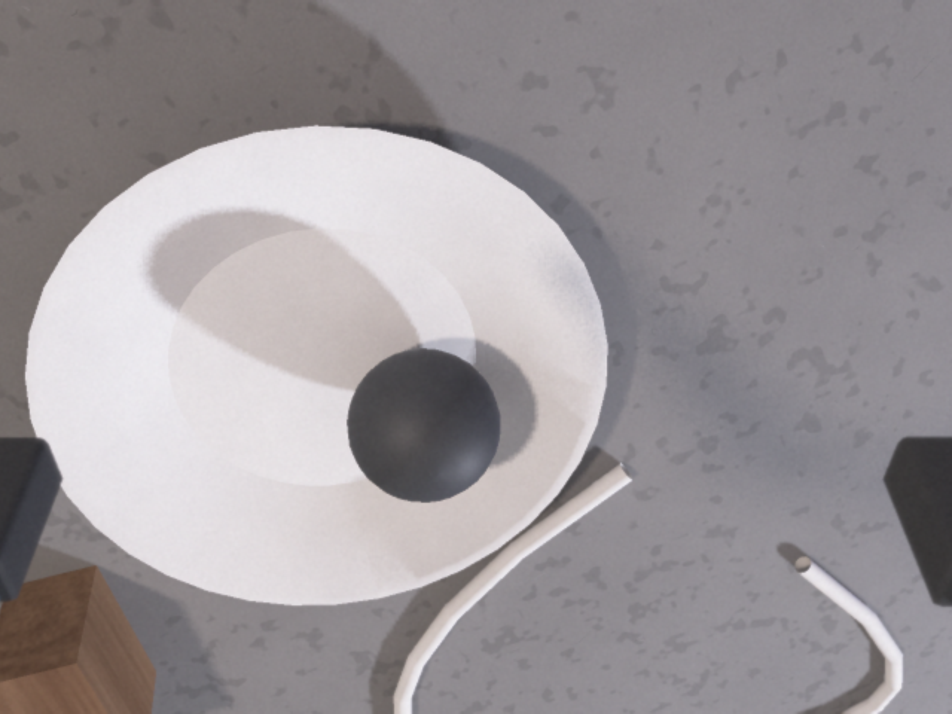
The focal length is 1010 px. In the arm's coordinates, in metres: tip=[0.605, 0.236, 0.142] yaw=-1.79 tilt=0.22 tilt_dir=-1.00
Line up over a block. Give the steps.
Block: at (66, 652)
Spot straight below the gripper: (361, 44)
Offset right in the image ~ -0.101 m
Offset up in the image ~ -0.164 m
Image right, in the arm's axes = (cos(yaw), sin(yaw)) = (cos(-1.79), sin(-1.79)) = (-0.217, -0.976)
Image up, in the arm's axes = (-sin(yaw), cos(yaw)) = (0.976, -0.217)
Move = offset right * image right + offset up * image up = -0.101 * (-0.217, -0.976) + (-0.164) * (0.976, -0.217) = (-0.138, 0.134) m
Target = tip + move = (0.605, 0.236) + (-0.138, 0.134) = (0.467, 0.370) m
Distance to move = sqrt((-0.138)**2 + 0.134**2) = 0.192 m
Already lined up (within 0.02 m)? 0.192 >= 0.02, so no
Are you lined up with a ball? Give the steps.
Ball: at (423, 426)
Spot straight below the gripper: (361, 44)
Offset right in the image ~ 0.008 m
Offset up in the image ~ -0.085 m
Image right, in the arm's axes = (cos(yaw), sin(yaw)) = (cos(-1.79), sin(-1.79)) = (-0.217, -0.976)
Image up, in the arm's axes = (-sin(yaw), cos(yaw)) = (0.976, -0.217)
Move = offset right * image right + offset up * image up = 0.008 * (-0.217, -0.976) + (-0.085) * (0.976, -0.217) = (-0.085, 0.011) m
Target = tip + move = (0.605, 0.236) + (-0.085, 0.011) = (0.520, 0.247) m
Distance to move = sqrt((-0.085)**2 + 0.011**2) = 0.086 m
Lined up (within 0.02 m)? 0.086 >= 0.02, so no
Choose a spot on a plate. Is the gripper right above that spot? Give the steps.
Plate: at (271, 342)
Spot straight below the gripper: (361, 44)
Offset right in the image ~ -0.031 m
Offset up in the image ~ -0.082 m
Image right, in the arm's axes = (cos(yaw), sin(yaw)) = (cos(-1.79), sin(-1.79)) = (-0.217, -0.976)
Image up, in the arm's axes = (-sin(yaw), cos(yaw)) = (0.976, -0.217)
Move = offset right * image right + offset up * image up = -0.031 * (-0.217, -0.976) + (-0.082) * (0.976, -0.217) = (-0.073, 0.048) m
Target = tip + move = (0.605, 0.236) + (-0.073, 0.048) = (0.532, 0.284) m
Distance to move = sqrt((-0.073)**2 + 0.048**2) = 0.087 m
Lined up (within 0.02 m)? 0.087 >= 0.02, so no
